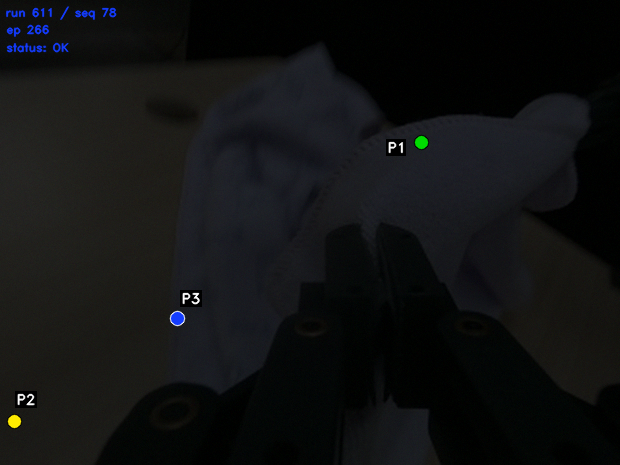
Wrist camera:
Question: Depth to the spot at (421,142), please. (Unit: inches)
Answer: 5.9 in

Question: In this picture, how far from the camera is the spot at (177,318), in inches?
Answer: 9.5 in

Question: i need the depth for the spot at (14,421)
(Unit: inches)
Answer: 7.1 in

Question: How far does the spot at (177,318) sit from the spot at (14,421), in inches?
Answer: 3.3 in

